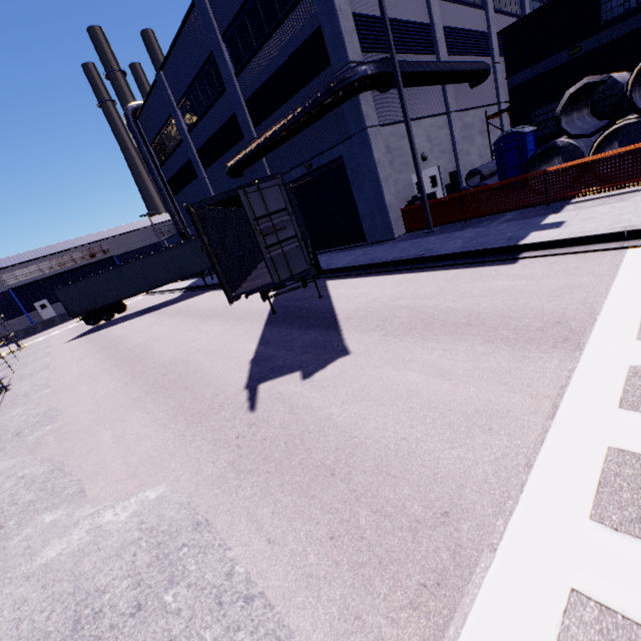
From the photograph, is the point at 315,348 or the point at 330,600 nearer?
the point at 330,600

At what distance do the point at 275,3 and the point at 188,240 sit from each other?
14.1 metres

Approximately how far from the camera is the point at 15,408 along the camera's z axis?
10.7 meters

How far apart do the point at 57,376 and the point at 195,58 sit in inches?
795

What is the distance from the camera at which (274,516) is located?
3.45 metres

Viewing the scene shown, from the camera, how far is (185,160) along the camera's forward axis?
2673 cm

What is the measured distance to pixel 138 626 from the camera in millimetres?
2750

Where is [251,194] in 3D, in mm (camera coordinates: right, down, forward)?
(-1476, -2704, 6895)

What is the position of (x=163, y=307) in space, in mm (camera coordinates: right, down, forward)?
(-10905, -871, 22297)

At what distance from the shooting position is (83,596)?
3.19 meters

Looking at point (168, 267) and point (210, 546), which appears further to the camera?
point (168, 267)

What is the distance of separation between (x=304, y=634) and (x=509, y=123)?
32.3 meters

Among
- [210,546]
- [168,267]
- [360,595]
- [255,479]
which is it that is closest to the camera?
[360,595]

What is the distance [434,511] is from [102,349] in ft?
57.1

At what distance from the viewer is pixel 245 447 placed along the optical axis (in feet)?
15.5

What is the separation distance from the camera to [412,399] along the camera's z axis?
4.47 meters

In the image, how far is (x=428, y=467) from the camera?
3.37 meters

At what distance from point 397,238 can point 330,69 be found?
26.5 feet

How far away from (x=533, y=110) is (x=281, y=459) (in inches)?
878

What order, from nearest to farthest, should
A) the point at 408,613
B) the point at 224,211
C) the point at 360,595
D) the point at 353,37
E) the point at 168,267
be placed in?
1. the point at 408,613
2. the point at 360,595
3. the point at 224,211
4. the point at 353,37
5. the point at 168,267

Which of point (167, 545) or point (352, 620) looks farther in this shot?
point (167, 545)

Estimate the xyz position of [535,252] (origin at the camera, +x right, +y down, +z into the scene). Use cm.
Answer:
(528, -166, 787)

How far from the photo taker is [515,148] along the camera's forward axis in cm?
1562
